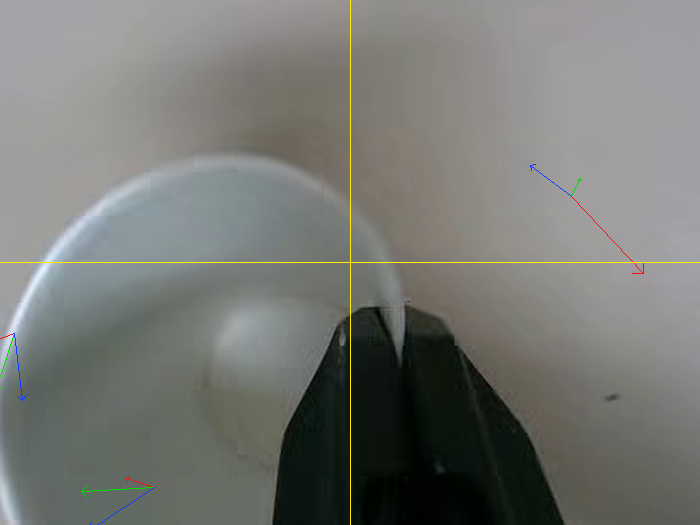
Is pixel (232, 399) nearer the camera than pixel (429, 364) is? no
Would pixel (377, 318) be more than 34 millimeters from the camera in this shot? yes
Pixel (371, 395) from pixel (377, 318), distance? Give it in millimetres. 18
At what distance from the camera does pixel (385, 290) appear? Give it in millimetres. 83
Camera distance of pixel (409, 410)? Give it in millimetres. 67
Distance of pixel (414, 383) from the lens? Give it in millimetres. 69
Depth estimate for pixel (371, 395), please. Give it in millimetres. 66
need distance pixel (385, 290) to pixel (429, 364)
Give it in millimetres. 16
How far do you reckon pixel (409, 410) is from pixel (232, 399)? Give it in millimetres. 80
